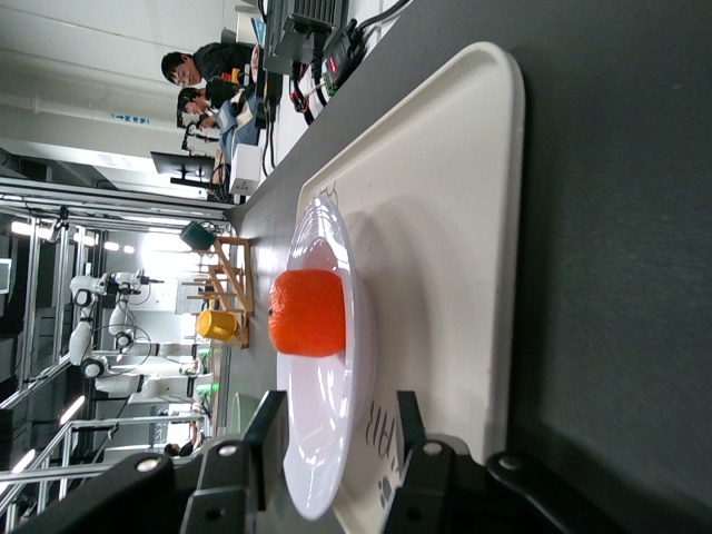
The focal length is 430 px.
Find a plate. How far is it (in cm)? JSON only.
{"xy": [329, 388], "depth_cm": 33.2}
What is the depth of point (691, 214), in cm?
10.3
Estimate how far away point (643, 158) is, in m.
0.116
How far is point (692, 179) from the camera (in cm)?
10.3
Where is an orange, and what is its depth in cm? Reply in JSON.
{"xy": [307, 316], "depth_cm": 29.1}
